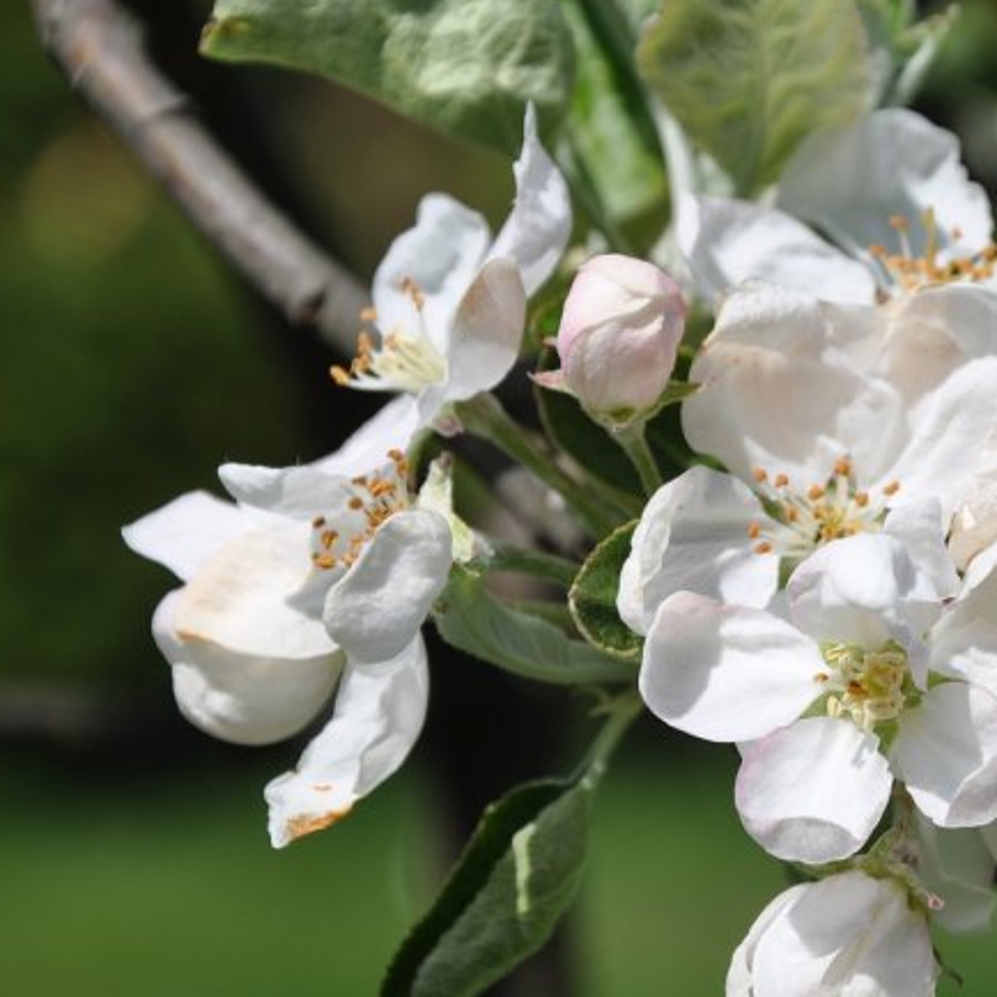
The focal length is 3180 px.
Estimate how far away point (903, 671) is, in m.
0.29
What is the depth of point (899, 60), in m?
0.36
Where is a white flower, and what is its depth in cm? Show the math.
Pixel: (304, 616)
Endpoints: (304, 469), (308, 832)
Span in pixels = sqrt((308 - 304)**2 + (832 - 469)**2) = 363 px
Physical span ~ 3.5 cm
Distance = focal length * physical span / span in pixels = 3180 * 3.5 / 363 = 30.7 cm
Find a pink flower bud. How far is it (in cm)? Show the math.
Pixel: (619, 334)
Endpoints: (598, 412), (639, 260)
Span in pixels = sqrt((639 - 598)**2 + (412 - 260)**2) = 157 px
Physical span ~ 1.5 cm
Distance = focal length * physical span / span in pixels = 3180 * 1.5 / 157 = 30.4 cm
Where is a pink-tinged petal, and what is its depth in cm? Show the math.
Pixel: (887, 187)
Endpoints: (784, 166), (988, 210)
Span in pixels = sqrt((988 - 784)**2 + (210 - 166)**2) = 209 px
Physical span ~ 2.3 cm
Distance = focal length * physical span / span in pixels = 3180 * 2.3 / 209 = 35.0 cm
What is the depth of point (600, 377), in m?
0.30
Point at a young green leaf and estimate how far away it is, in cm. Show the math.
Pixel: (518, 637)
Endpoints: (439, 600), (628, 678)
Span in pixels = sqrt((628 - 439)**2 + (678 - 600)**2) = 204 px
Physical span ~ 2.0 cm
Distance = focal length * physical span / span in pixels = 3180 * 2.0 / 204 = 31.2 cm
